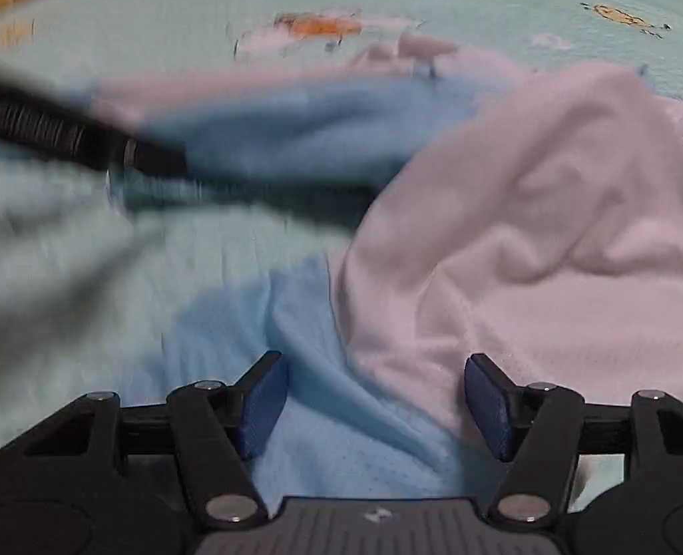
camera-to-spot at [660, 186] distance (millimetres): 183
camera-to-spot at [246, 219] distance (millimetres): 213
camera-to-spot at [60, 27] distance (millimetres): 541
camera-to-spot at [658, 191] distance (millimetres): 183
camera-to-spot at [317, 404] distance (millimetres): 127
